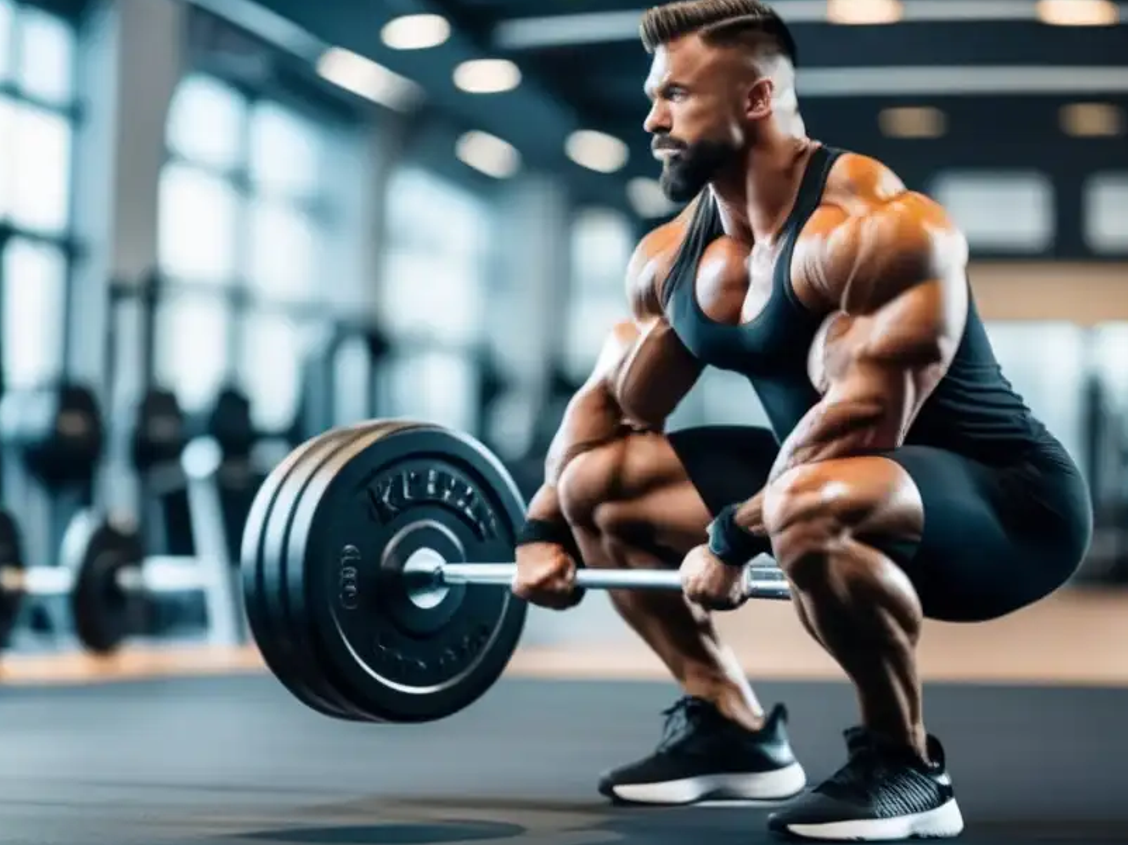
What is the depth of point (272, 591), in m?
2.584
